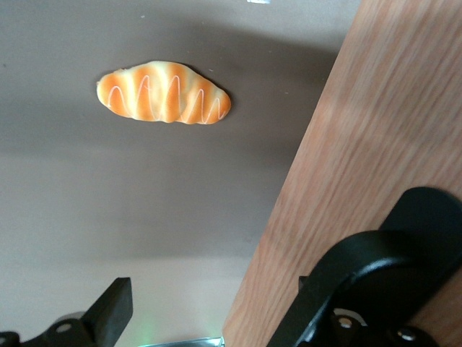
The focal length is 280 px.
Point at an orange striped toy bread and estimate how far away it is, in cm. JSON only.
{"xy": [164, 101], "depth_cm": 27.7}
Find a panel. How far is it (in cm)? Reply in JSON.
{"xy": [360, 144], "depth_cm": 13.0}
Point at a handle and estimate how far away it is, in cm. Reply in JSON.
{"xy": [433, 217], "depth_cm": 9.6}
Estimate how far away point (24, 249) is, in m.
0.38
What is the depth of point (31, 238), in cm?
36.9
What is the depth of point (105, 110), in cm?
30.3
